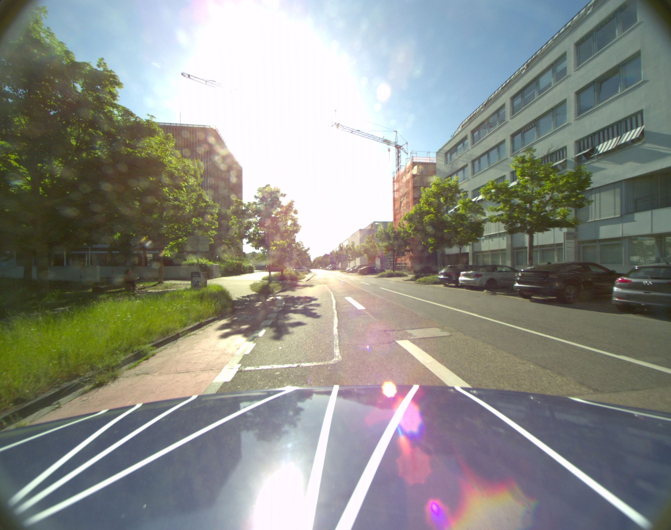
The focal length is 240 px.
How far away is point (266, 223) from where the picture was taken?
1533cm

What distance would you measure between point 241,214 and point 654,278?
18.1 metres

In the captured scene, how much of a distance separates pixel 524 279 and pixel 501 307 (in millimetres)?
1939

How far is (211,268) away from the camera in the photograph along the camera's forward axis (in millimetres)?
25009

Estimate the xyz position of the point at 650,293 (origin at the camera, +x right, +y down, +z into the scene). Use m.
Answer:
(8.28, 0.68, 6.21)

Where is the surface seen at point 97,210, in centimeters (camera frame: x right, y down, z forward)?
(-1051, -250, 1035)

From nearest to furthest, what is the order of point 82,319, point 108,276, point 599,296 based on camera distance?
1. point 82,319
2. point 599,296
3. point 108,276

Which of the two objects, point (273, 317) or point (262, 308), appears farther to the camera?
point (262, 308)

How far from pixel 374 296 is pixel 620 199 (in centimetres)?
1690

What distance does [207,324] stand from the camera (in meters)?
6.66

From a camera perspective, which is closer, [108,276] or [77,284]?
[77,284]

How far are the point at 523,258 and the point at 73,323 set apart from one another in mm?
28746

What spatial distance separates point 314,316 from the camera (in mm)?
7703

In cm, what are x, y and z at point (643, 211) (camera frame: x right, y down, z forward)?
(1823, -337, 1402)

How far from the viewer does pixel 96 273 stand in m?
17.6

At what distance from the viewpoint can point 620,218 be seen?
14.6m

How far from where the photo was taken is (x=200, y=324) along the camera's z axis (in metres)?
6.49

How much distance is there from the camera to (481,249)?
26584 millimetres

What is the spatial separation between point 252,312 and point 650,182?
76.0 ft

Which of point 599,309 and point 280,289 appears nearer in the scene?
point 599,309

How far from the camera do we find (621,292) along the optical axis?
6.81 metres

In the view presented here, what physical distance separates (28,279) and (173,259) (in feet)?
30.4

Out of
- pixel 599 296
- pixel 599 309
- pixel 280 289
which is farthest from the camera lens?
pixel 280 289
